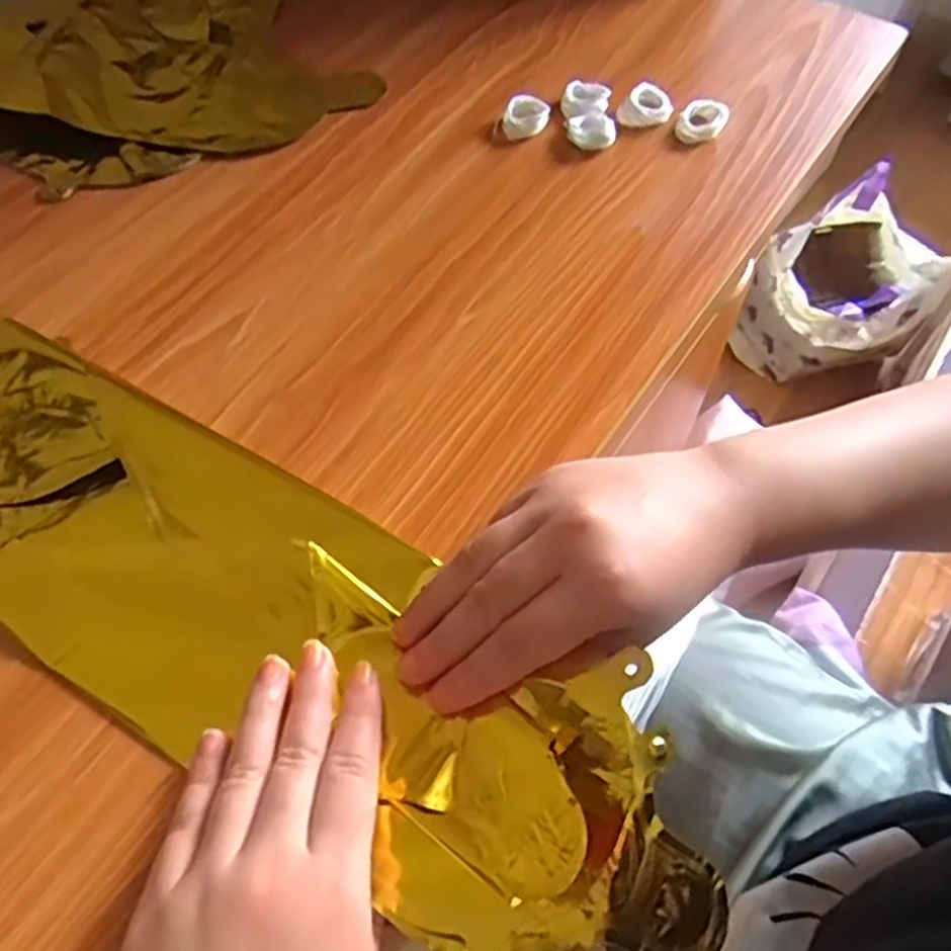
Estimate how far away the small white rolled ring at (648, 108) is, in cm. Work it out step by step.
Endpoints: (616, 109), (673, 109)
Actual size ≈ 3.6 cm
Size in pixels = 673 - 616 = 57 px
Focal length ≈ 780 px
Depth = focal length · actual size / size in pixels = 780 · 3.6 / 57 = 49.3 cm
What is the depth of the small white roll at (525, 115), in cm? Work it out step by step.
Endpoints: (500, 118), (549, 118)
Actual size ≈ 3.1 cm
Size in pixels = 549 - 500 = 49 px
Depth = focal length · actual size / size in pixels = 780 · 3.1 / 49 = 49.3 cm
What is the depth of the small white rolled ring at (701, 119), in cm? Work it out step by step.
Endpoints: (675, 121), (727, 121)
Actual size ≈ 3.2 cm
Size in pixels = 727 - 675 = 52 px
Depth = focal length · actual size / size in pixels = 780 · 3.2 / 52 = 48.0 cm
